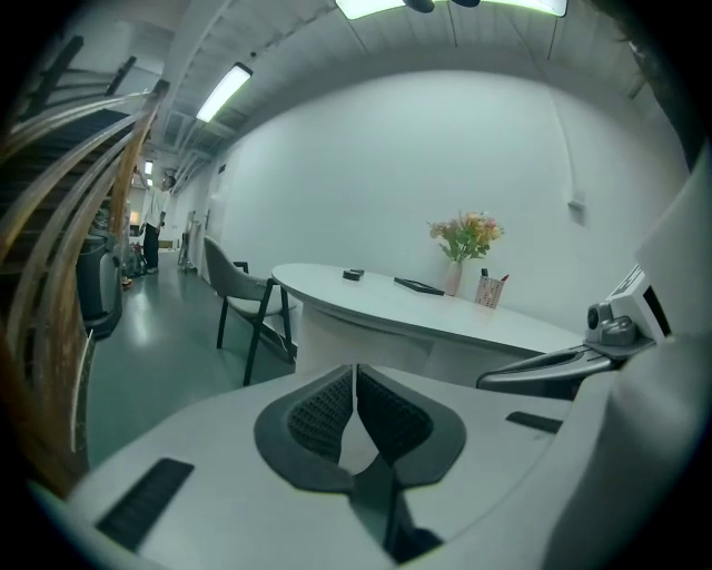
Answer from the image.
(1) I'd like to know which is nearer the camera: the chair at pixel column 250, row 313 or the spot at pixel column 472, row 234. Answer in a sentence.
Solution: Between the chair at pixel column 250, row 313 and the spot at pixel column 472, row 234, the one more in the foreground is the spot at pixel column 472, row 234.
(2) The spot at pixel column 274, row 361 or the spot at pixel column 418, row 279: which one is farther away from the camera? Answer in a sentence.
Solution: Looking at the spot at pixel column 274, row 361 and the spot at pixel column 418, row 279, the one further back is the spot at pixel column 274, row 361.
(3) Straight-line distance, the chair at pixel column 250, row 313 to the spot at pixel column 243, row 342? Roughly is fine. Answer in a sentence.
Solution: The estimated distance from the spot at pixel column 243, row 342 to the chair at pixel column 250, row 313 is 24 inches.
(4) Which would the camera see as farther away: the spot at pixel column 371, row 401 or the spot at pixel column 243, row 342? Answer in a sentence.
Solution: Looking at the spot at pixel column 371, row 401 and the spot at pixel column 243, row 342, the one further back is the spot at pixel column 243, row 342.
